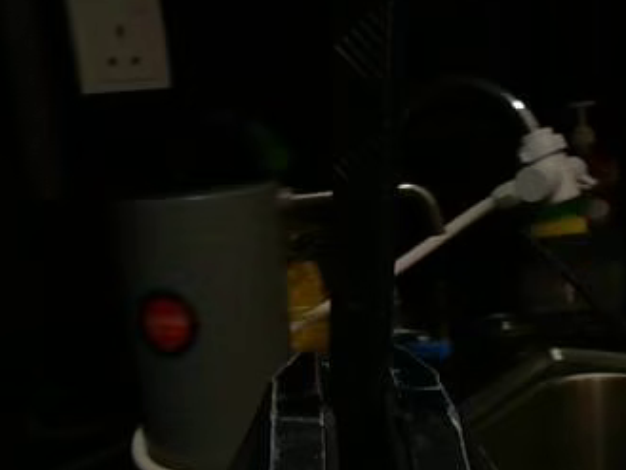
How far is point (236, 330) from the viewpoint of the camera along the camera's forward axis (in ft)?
1.678

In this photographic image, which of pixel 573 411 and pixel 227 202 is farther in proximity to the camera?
pixel 573 411

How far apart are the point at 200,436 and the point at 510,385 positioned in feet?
1.386

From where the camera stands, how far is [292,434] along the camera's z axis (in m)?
0.079

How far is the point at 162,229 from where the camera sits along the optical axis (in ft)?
1.619

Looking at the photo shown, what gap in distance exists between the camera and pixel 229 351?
510 millimetres

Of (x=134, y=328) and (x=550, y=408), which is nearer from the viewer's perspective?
(x=134, y=328)

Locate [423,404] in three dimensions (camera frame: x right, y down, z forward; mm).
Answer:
(12, 18, 81)

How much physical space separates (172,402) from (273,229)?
136 millimetres

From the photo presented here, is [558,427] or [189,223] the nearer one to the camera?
[189,223]

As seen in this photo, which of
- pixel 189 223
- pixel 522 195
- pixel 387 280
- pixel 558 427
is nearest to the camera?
pixel 387 280

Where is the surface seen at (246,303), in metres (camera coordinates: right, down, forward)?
(-0.044, 0.045, 0.514)

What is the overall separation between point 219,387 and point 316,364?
0.435 m

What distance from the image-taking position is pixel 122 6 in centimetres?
58.5

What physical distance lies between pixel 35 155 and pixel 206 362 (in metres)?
0.193

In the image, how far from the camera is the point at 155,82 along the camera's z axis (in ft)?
1.986

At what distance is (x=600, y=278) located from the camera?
100.3 cm

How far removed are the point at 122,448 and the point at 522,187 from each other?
0.377m

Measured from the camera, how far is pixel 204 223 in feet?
1.626

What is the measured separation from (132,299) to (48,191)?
11.0 centimetres

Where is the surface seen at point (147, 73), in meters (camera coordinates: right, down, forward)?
(-0.127, -0.124, 0.601)

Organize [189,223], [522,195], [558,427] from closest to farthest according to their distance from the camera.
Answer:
[189,223], [522,195], [558,427]

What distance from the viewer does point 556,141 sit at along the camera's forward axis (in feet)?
2.093
